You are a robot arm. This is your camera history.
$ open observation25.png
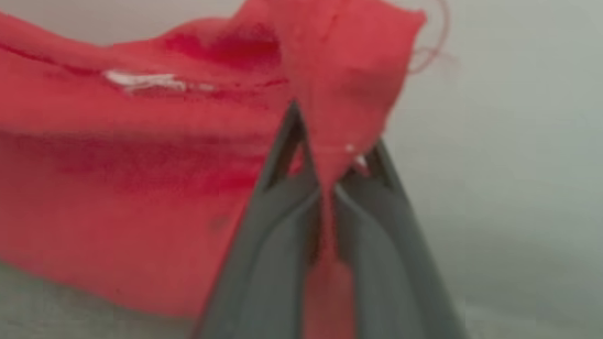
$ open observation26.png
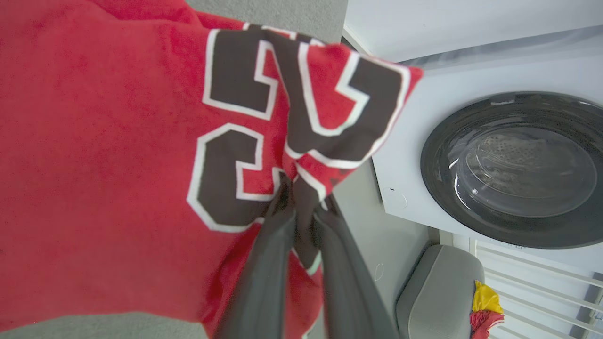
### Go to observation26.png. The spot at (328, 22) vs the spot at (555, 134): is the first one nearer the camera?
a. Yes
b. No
a

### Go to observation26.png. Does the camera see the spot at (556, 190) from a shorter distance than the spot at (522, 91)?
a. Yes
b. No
b

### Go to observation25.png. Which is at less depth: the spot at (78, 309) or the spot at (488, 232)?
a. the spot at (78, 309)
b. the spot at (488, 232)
a

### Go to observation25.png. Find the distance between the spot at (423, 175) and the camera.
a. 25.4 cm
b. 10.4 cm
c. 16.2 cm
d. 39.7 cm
d

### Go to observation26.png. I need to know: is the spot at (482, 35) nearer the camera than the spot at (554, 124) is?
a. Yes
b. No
b

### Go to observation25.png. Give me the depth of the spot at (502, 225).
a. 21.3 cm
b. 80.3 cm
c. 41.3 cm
c

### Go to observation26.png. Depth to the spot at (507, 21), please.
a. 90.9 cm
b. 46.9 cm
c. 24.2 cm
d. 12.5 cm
b

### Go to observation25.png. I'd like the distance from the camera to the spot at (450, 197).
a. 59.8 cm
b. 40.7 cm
b

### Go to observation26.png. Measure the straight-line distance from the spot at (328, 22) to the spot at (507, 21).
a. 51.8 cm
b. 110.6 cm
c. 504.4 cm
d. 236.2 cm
a

